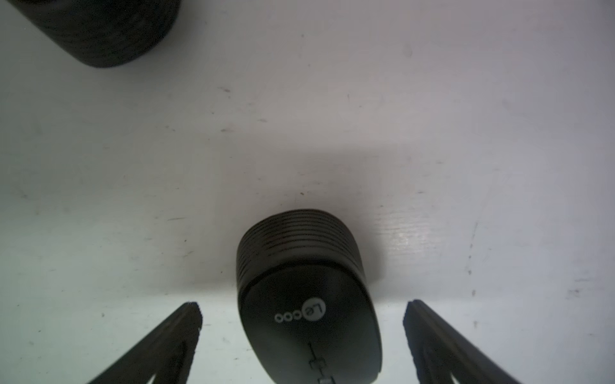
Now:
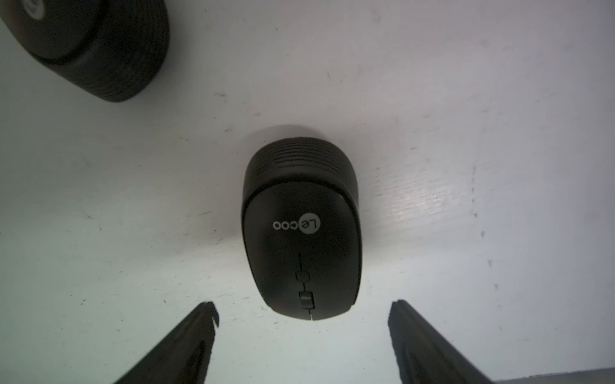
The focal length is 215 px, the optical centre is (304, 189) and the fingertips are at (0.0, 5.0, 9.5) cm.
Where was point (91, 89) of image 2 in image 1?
[63, 43]
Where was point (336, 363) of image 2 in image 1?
out of view
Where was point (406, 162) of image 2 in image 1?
[411, 205]
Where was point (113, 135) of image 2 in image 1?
[82, 105]
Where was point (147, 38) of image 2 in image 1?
[151, 2]
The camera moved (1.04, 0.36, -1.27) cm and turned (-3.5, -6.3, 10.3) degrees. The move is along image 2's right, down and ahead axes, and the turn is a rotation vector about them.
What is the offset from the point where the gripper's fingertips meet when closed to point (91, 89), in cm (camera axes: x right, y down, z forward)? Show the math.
Same point in image 1: (63, 43)
Lens distortion: small
Corrected for the turn = (63, 43) rotated by (3.5, 6.3, -10.3) degrees = (83, 82)
Disparity in x = 83 − 91 = -8 px, too small to triangulate
Depth by eye ≈ 9.6 cm
Right of the camera ≈ -9.5 cm
Down from the camera ≈ -4.2 cm
From the fingertips = (right, down, depth) − fingertips = (-9.5, -4.2, 9.6) − (0.0, 5.0, 9.5) = (-9.5, -9.2, 0.1) cm
Between the fingers? no
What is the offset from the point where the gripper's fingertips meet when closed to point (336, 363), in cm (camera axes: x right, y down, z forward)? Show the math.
Same point in image 1: out of view, so can't triangulate
Depth by eye ≈ 15.4 cm
Right of the camera ≈ 2.3 cm
Down from the camera ≈ 11.6 cm
From the fingertips = (right, down, depth) − fingertips = (2.3, 11.6, 15.4) − (0.0, 5.0, 9.5) = (2.3, 6.6, 5.9) cm
Between the fingers? no
